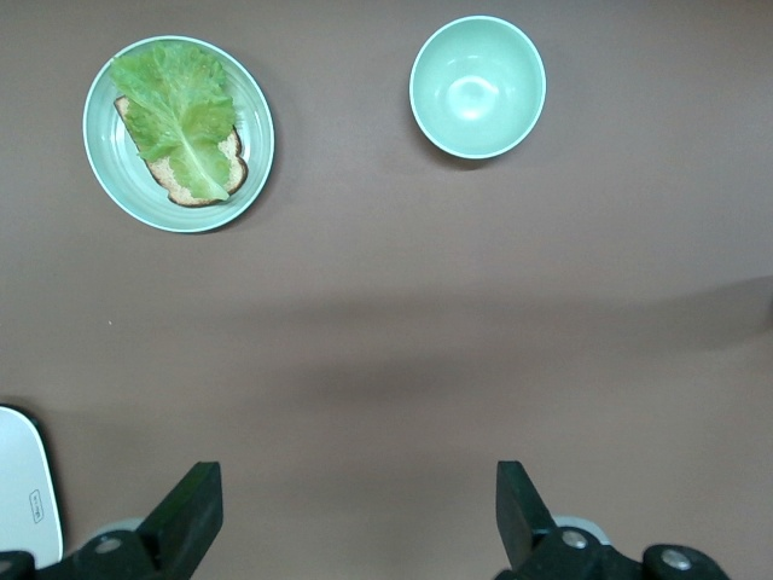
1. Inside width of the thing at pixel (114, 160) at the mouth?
190mm
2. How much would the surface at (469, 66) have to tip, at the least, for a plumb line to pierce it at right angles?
26°
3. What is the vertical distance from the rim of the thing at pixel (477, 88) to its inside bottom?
44mm
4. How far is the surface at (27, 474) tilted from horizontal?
74°
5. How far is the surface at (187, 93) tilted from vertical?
71°
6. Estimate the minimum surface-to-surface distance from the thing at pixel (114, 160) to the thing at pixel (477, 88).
147mm
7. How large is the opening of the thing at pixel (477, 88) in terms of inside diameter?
125mm
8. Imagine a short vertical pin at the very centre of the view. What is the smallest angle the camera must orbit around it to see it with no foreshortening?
81°
